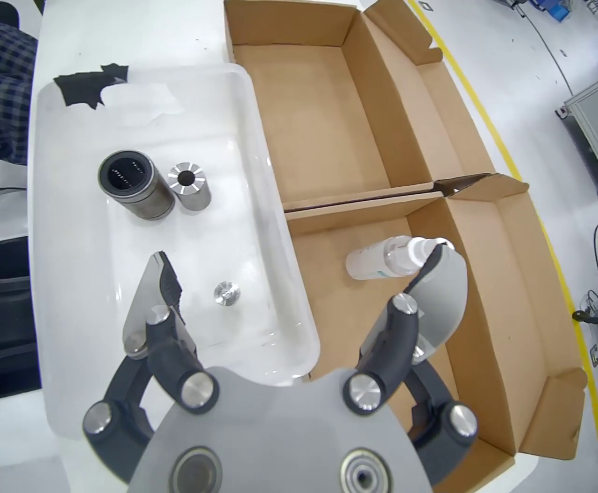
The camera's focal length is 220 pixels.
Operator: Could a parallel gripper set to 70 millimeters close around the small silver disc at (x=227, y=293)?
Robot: Yes
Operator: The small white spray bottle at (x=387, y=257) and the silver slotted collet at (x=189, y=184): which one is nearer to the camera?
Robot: The small white spray bottle
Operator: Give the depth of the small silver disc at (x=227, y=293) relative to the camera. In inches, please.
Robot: Approx. 8.7 inches
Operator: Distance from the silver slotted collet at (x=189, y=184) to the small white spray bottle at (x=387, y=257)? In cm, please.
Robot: Approx. 22.0 centimeters
